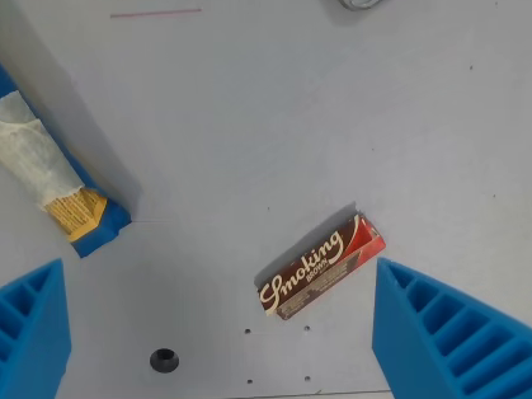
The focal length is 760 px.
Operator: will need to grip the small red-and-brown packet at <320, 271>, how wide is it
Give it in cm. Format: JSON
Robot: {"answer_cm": 2.5}
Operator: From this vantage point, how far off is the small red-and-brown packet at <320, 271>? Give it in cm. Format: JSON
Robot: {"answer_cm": 42.5}
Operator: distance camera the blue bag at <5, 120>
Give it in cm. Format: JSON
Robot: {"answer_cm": 37.8}
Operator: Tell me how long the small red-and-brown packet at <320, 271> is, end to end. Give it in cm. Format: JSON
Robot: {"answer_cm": 7.6}
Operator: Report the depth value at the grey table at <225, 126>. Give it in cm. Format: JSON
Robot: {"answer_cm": 41.2}
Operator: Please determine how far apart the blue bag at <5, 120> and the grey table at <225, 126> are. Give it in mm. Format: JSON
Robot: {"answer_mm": 113}
